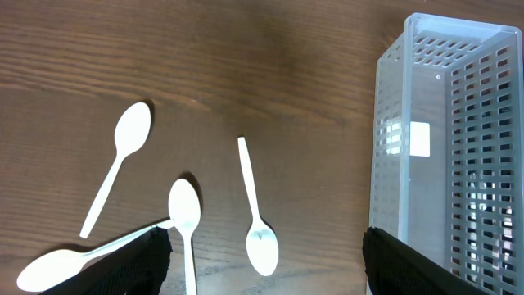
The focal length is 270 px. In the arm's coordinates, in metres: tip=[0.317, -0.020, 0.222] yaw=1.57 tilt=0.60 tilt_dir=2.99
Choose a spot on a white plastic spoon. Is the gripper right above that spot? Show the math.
White plastic spoon: at (55, 266)
Where the gripper would land: (242, 202)
Offset right in the picture ≈ -0.208 m
Offset up in the picture ≈ -0.073 m
Picture right, in the arm's axes = (cos(yaw), sin(yaw)) = (cos(1.57), sin(1.57)) = (0.001, 1.000)
Picture up, in the arm's axes = (-sin(yaw), cos(yaw)) = (-1.000, 0.001)
Move = offset right × picture right + offset up × picture up = -0.208 × (0.001, 1.000) + (-0.073) × (-1.000, 0.001) = (0.073, -0.208) m
New position = tip + move = (0.317, -0.020) + (0.073, -0.208) = (0.390, -0.228) m
Length of the move = √(0.073² + (-0.208)²) = 0.220 m
Lined up (within 0.02 m)? 0.220 ≥ 0.02, so no
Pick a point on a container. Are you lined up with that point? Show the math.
Container: at (446, 197)
Where the gripper would land: (242, 202)
Offset right in the picture ≈ 0.266 m
Offset up in the picture ≈ 0.008 m
Picture right, in the arm's axes = (cos(yaw), sin(yaw)) = (cos(1.57), sin(1.57)) = (0.001, 1.000)
Picture up, in the arm's axes = (-sin(yaw), cos(yaw)) = (-1.000, 0.001)
Move = offset right × picture right + offset up × picture up = 0.266 × (0.001, 1.000) + 0.008 × (-1.000, 0.001) = (-0.008, 0.266) m
New position = tip + move = (0.317, -0.020) + (-0.008, 0.266) = (0.309, 0.246) m
Length of the move = √((-0.008)² + 0.266²) = 0.266 m
Lined up (within 0.02 m)? 0.266 ≥ 0.02, so no
